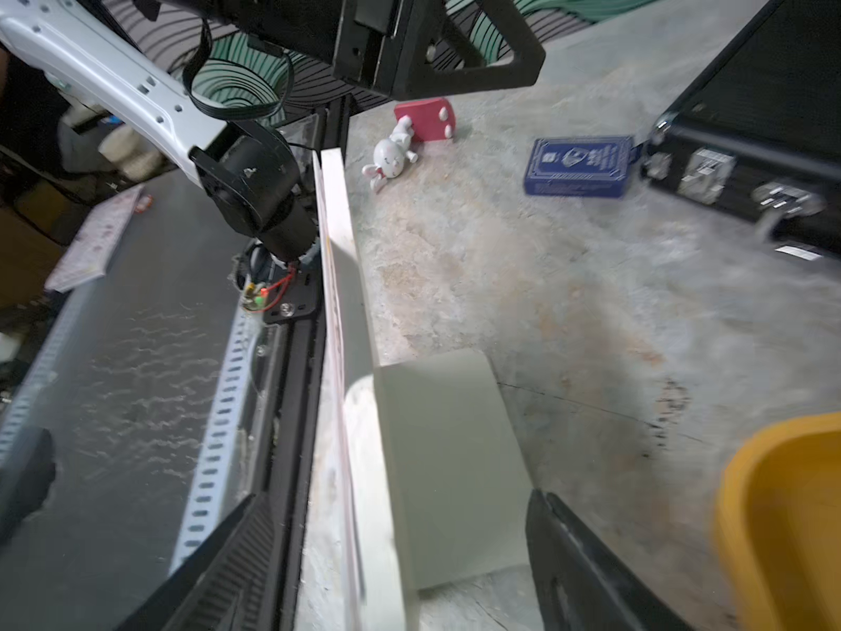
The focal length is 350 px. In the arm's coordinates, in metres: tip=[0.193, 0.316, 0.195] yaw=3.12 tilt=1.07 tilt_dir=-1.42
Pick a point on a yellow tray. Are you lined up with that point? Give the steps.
Yellow tray: pixel (801, 502)
Where the gripper would land, going straight down: (393, 514)
Error right in the picture ≈ 0.186 m
Error up in the picture ≈ 0.018 m
Picture right, in the arm's axes = (cos(yaw), sin(yaw)) = (cos(3.12), sin(3.12)) = (-1.000, 0.022)
Picture up, in the arm's axes = (-sin(yaw), cos(yaw)) = (-0.022, -1.000)
Move = error right × picture right + error up × picture up = 0.186 × (-1.000, 0.022) + 0.018 × (-0.022, -1.000) = (-0.186, -0.014) m
Target = tip + move = (0.193, 0.316) + (-0.186, -0.014) = (0.007, 0.302) m
Distance to move = √((-0.186)² + (-0.014)²) = 0.187 m
Lined up (within 0.02 m)? 0.187 ≥ 0.02, so no
